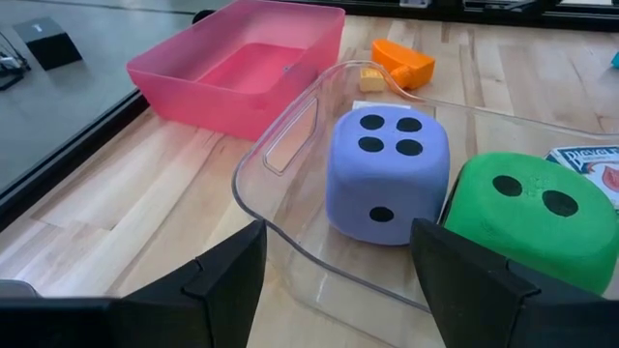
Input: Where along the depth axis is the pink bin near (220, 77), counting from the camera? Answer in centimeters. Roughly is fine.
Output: 46 centimeters
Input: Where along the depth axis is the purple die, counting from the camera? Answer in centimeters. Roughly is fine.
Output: 20 centimeters
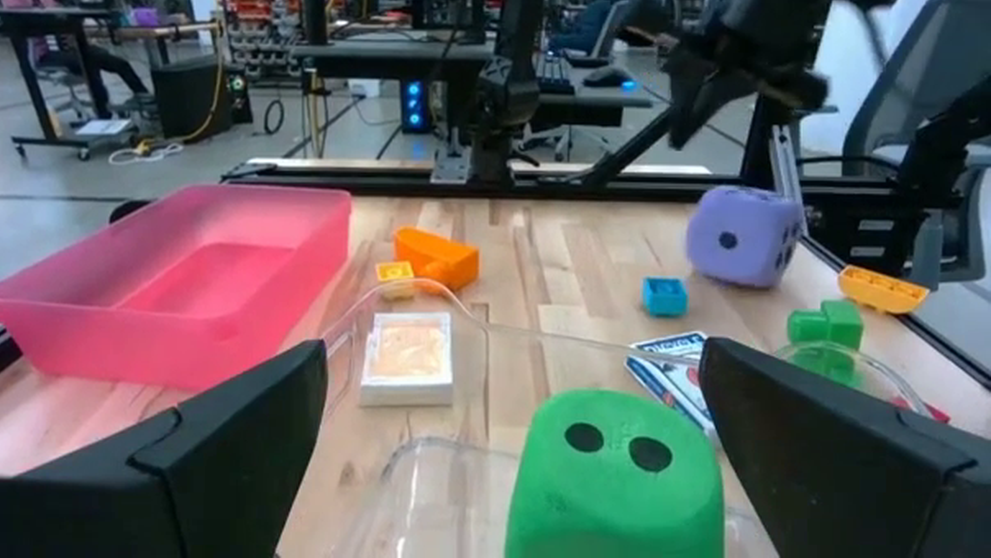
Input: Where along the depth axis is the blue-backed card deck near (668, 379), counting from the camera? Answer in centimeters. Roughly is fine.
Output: 36 centimeters
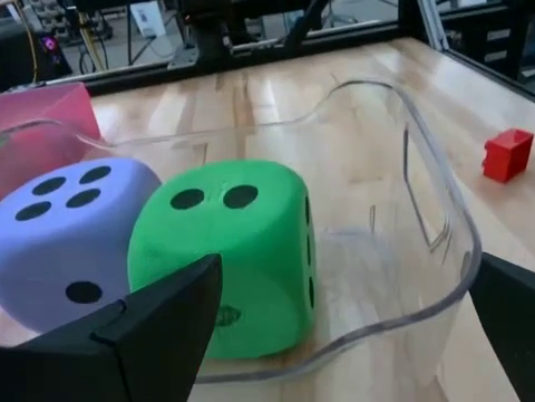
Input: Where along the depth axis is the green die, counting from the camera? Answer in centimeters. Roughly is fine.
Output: 16 centimeters
